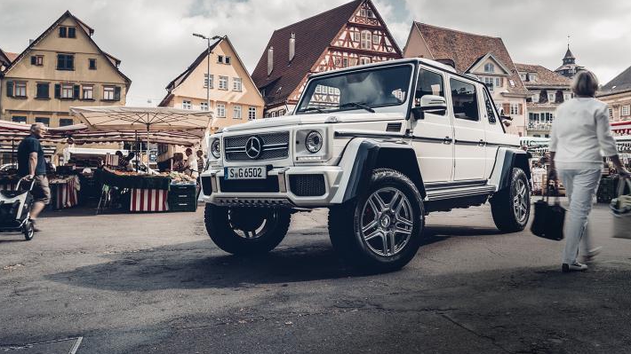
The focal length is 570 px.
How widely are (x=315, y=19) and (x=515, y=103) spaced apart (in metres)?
24.3

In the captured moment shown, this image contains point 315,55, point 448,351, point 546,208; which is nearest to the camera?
point 448,351

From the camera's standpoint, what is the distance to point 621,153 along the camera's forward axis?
2498 centimetres

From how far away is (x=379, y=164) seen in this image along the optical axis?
5.46m

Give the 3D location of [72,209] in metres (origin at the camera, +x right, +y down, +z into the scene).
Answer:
(-6.28, 0.85, 15.35)

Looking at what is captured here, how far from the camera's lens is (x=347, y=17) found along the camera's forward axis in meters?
49.9

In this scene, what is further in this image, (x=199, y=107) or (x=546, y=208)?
(x=199, y=107)

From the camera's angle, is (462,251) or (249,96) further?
(249,96)

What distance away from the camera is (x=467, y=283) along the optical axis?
4.73m

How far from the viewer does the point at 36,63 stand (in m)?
46.2

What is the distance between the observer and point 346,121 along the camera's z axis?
17.2ft

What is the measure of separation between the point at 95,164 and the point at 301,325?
23.1 m

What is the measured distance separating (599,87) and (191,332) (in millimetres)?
4014

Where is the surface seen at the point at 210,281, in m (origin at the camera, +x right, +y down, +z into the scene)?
(-0.93, 0.93, 5.17)

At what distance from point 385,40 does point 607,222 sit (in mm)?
42835

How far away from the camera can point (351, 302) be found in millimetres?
4155

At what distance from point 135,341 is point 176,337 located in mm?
226

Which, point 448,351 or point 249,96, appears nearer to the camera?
point 448,351

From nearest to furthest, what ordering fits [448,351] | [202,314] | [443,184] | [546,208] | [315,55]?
[448,351], [202,314], [546,208], [443,184], [315,55]

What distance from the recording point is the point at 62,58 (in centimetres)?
4682

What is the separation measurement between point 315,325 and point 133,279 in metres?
2.43

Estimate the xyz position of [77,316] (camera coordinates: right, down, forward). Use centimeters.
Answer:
(-162, 96, 407)

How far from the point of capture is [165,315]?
13.1 ft
